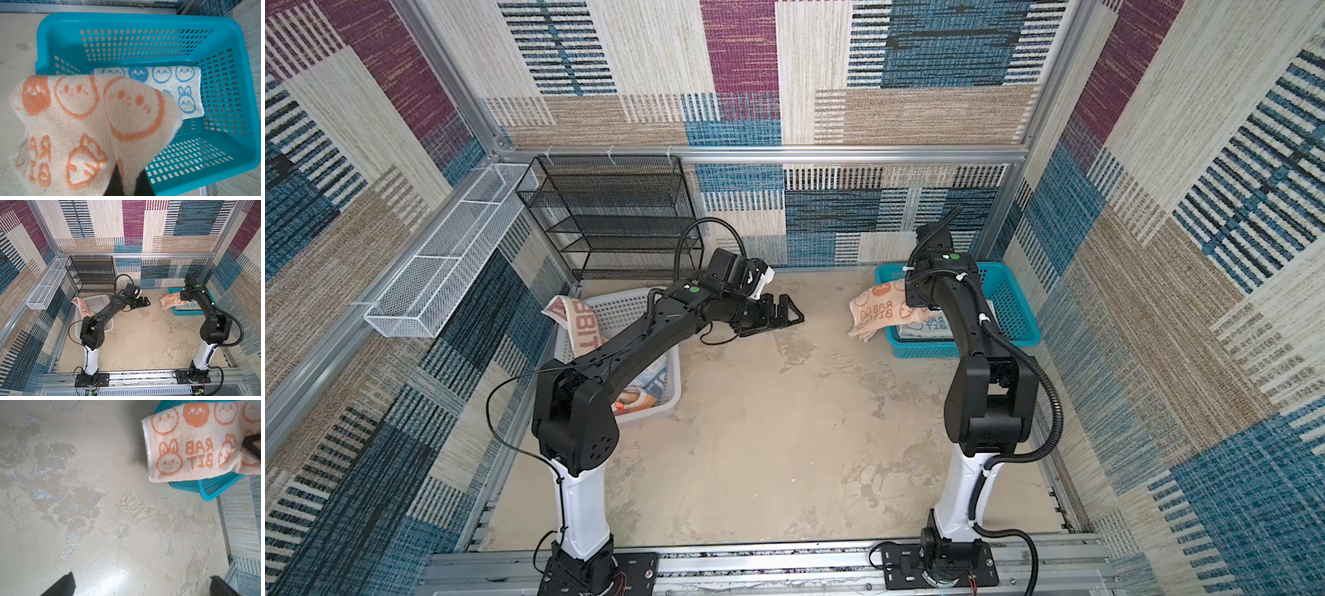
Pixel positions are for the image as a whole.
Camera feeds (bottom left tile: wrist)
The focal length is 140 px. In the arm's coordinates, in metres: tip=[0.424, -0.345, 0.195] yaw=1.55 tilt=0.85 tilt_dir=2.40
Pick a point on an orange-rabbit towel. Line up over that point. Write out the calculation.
Orange-rabbit towel: pixel (194, 446)
Spot straight below the gripper: (75, 549)
Gap right in the image: about 0.177 m
Gap up in the image: about 0.177 m
Image right, in the arm's axes = (cos(yaw), sin(yaw)) = (cos(1.55), sin(1.55)) = (0.021, 1.000)
Image up, in the arm's axes = (-sin(yaw), cos(yaw)) = (-1.000, 0.021)
Move = gap right * image right + gap up * image up = 0.177 * (0.021, 1.000) + 0.177 * (-1.000, 0.021) = (-0.173, 0.181) m
Target = tip + move = (0.424, -0.345) + (-0.173, 0.181) = (0.251, -0.164) m
Distance to move = sqrt((-0.173)^2 + 0.181^2) = 0.250 m
Lined up before moving (within 0.02 m)? 0.250 >= 0.02, so no
